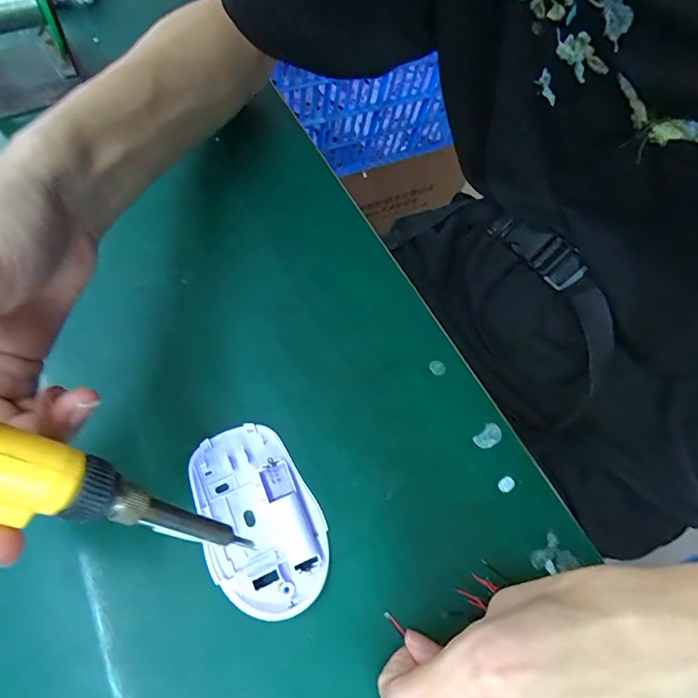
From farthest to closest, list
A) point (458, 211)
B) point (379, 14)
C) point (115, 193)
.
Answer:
1. point (458, 211)
2. point (379, 14)
3. point (115, 193)

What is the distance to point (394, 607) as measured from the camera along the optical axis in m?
0.231

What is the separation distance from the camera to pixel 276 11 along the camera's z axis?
0.283 metres

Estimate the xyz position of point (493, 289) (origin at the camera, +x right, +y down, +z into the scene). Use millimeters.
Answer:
(121, -51, 393)

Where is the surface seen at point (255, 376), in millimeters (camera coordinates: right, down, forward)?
(-63, 18, 284)

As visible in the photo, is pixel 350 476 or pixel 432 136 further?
pixel 432 136

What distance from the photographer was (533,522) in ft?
0.876

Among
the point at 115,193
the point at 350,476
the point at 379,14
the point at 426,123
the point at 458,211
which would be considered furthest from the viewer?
the point at 426,123

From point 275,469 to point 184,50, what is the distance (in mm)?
258

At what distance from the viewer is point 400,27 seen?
0.995ft

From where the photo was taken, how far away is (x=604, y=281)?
34.8 centimetres

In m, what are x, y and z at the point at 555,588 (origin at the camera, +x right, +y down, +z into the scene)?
(0.087, 0.103, 0.202)

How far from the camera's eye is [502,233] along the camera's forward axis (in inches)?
15.63

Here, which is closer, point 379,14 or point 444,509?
point 444,509

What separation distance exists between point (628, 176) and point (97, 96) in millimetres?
306

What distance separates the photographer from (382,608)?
0.230m

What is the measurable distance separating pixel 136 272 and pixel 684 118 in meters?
0.315

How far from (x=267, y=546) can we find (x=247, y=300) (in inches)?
6.54

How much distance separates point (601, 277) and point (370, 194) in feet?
2.391

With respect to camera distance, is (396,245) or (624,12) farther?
(396,245)

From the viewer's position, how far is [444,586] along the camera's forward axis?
24.0 cm

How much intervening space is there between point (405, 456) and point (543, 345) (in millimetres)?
175

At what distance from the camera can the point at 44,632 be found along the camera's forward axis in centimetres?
19.4
